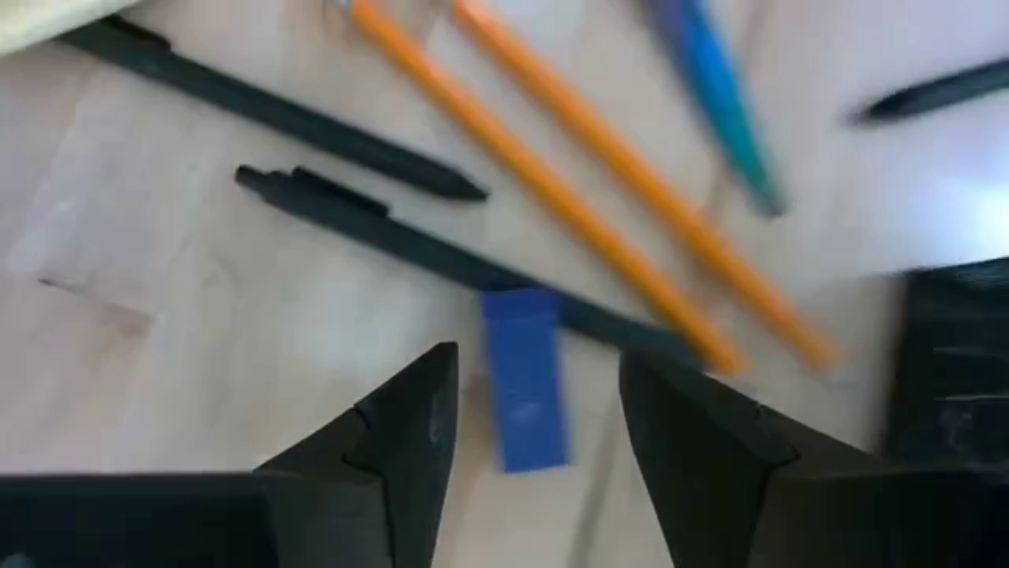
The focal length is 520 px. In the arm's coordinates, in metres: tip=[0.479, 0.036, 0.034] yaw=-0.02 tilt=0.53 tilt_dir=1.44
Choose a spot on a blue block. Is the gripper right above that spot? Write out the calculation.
Blue block: pixel (521, 313)
Going straight down, the gripper lands at: (537, 370)
Error right in the picture: about -0.005 m
Error up in the picture: about 0.015 m
Picture right, in the arm's axes = (cos(yaw), sin(yaw)) = (cos(-0.02), sin(-0.02)) = (1.000, -0.020)
Picture up, in the arm's axes = (-sin(yaw), cos(yaw)) = (0.020, 1.000)
Move = error right * picture right + error up * picture up = -0.005 * (1.000, -0.020) + 0.015 * (0.020, 1.000) = (-0.005, 0.015) m
New position = tip + move = (0.479, 0.036) + (-0.005, 0.015) = (0.474, 0.051) m
Distance to move = sqrt((-0.005)^2 + 0.015^2) = 0.016 m
Lined up (within 0.02 m)? 0.016 < 0.02, so yes
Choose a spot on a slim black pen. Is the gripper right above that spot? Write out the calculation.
Slim black pen: pixel (123, 44)
Going straight down, the gripper lands at: (537, 370)
Error right in the picture: about -0.117 m
Error up in the picture: about 0.090 m
Picture right, in the arm's axes = (cos(yaw), sin(yaw)) = (cos(-0.02), sin(-0.02)) = (1.000, -0.020)
Picture up, in the arm's axes = (-sin(yaw), cos(yaw)) = (0.020, 1.000)
Move = error right * picture right + error up * picture up = -0.117 * (1.000, -0.020) + 0.090 * (0.020, 1.000) = (-0.115, 0.092) m
New position = tip + move = (0.479, 0.036) + (-0.115, 0.092) = (0.364, 0.128) m
Distance to move = sqrt((-0.115)^2 + 0.092^2) = 0.147 m
Lined up (within 0.02 m)? 0.147 >= 0.02, so no
